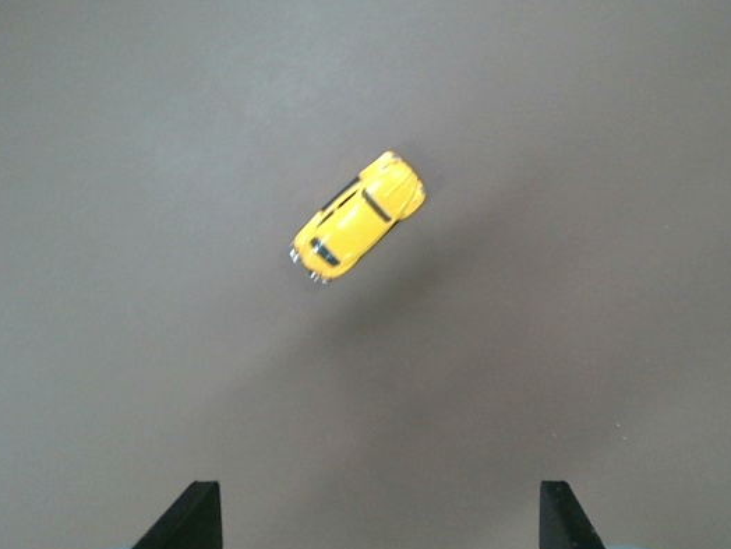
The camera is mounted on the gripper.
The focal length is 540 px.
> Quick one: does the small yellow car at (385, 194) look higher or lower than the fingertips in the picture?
higher
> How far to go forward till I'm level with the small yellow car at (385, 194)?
about 0.235 m
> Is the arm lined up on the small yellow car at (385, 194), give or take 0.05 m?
no
